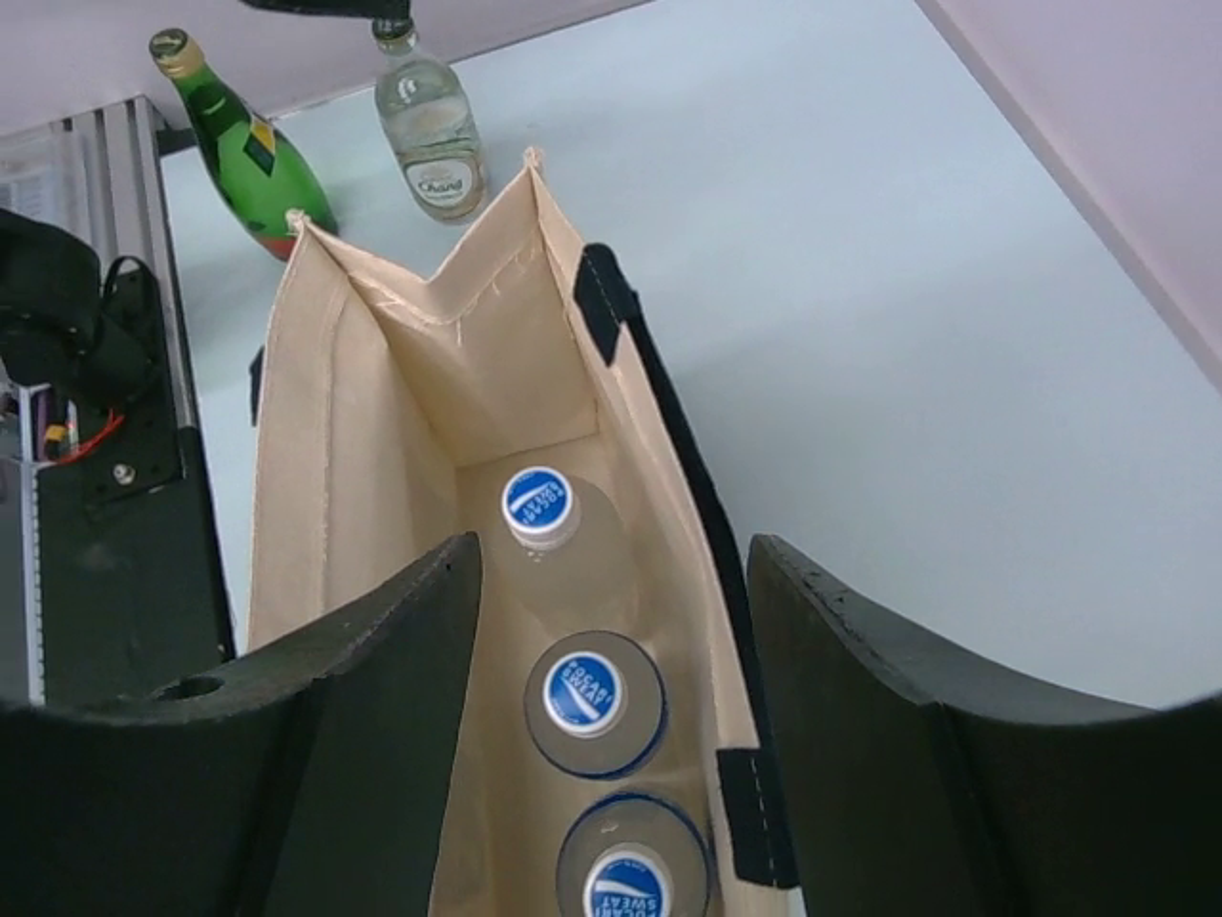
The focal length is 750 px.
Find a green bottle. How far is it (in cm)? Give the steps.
Position in the image: (260, 172)
Opposite edges: (204, 160), (264, 120)
Size in the image = sqrt((264 - 204)**2 + (160 - 120)**2) = 72 px
Actual size ~ 5.0 cm
Distance from the camera = focal length * actual size / size in the image = 750 * 5.0 / 72 = 52.1 cm
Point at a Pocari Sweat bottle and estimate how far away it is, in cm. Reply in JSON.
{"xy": [634, 854], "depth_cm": 25.4}
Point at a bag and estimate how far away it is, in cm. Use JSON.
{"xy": [413, 390], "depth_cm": 39.1}
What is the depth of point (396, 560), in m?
0.328
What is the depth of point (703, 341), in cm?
56.3
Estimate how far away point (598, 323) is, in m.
0.292
